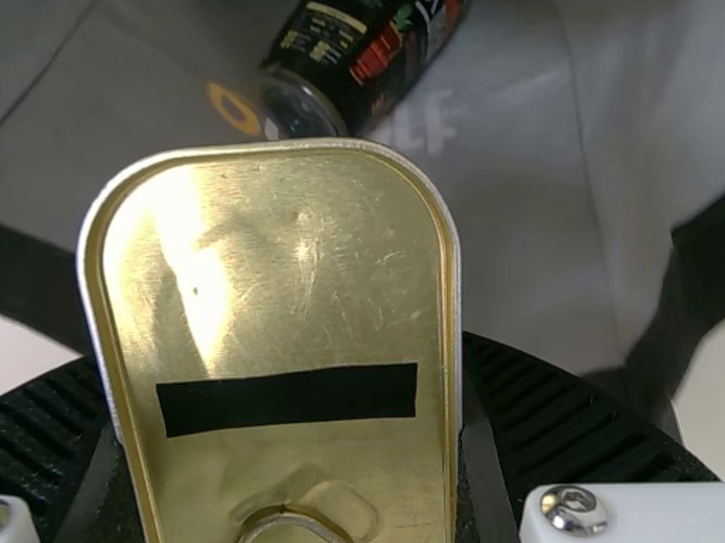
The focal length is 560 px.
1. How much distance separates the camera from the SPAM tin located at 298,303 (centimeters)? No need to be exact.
9 cm.
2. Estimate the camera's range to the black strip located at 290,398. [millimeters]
90 mm.
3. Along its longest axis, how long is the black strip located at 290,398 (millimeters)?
41 mm.
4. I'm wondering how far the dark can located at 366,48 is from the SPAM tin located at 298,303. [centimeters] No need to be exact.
22 cm.
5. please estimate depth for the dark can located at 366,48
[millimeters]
270 mm.
